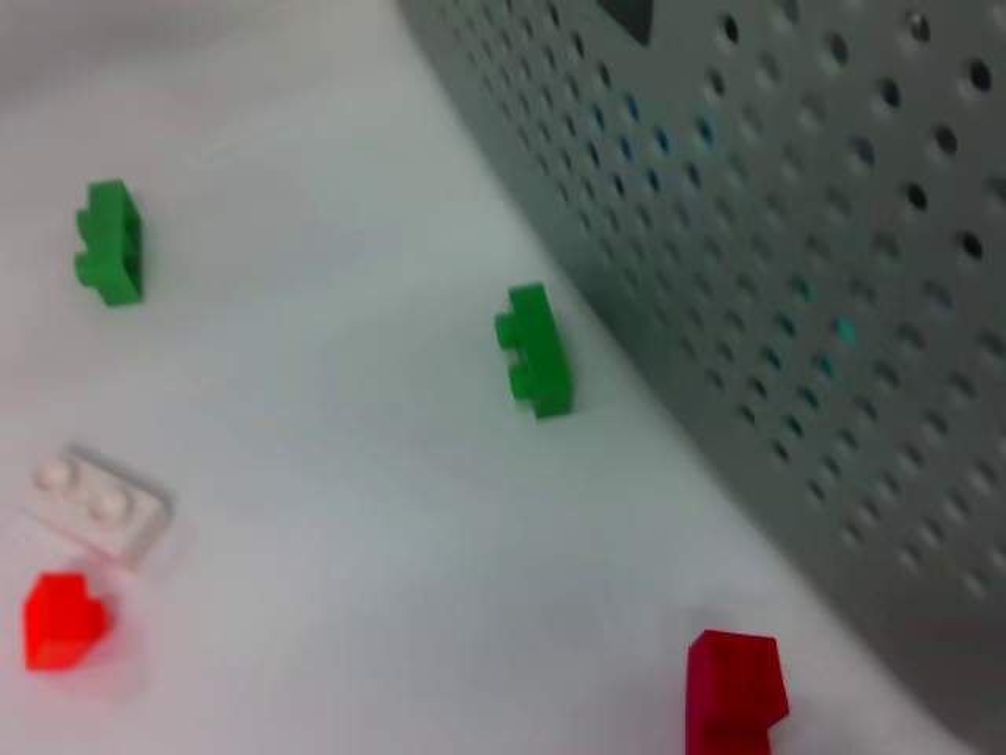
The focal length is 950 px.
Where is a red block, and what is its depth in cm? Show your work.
Location: (65, 622)
Edges: (66, 574), (66, 667)
Size in the image = 667 - 574 = 93 px
Real size: about 1.9 cm
Depth = focal length * real size / size in the image = 950 * 1.9 / 93 = 19.4 cm
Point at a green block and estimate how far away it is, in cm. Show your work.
Location: (525, 331)
Edges: (515, 288), (550, 415)
Size in the image = sqrt((550 - 515)^2 + (415 - 288)^2) = 132 px
Real size: about 3.4 cm
Depth = focal length * real size / size in the image = 950 * 3.4 / 132 = 24.5 cm
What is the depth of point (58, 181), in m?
0.277
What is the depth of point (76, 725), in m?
0.199
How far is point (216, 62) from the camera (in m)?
0.305
